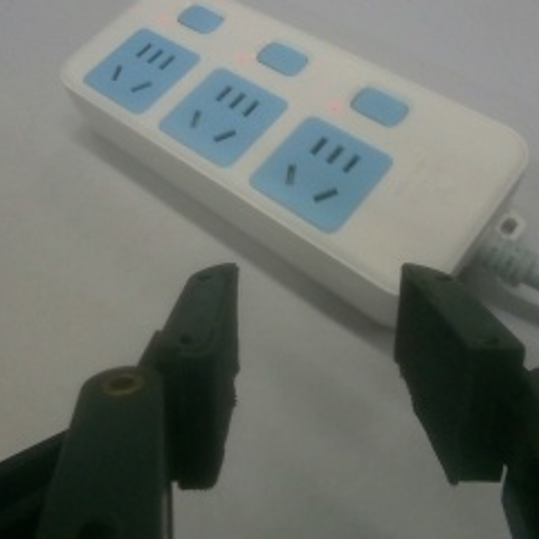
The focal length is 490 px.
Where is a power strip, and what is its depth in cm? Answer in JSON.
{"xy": [353, 169], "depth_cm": 15.3}
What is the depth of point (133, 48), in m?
0.189
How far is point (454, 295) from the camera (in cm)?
8.6
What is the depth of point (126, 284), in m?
0.179
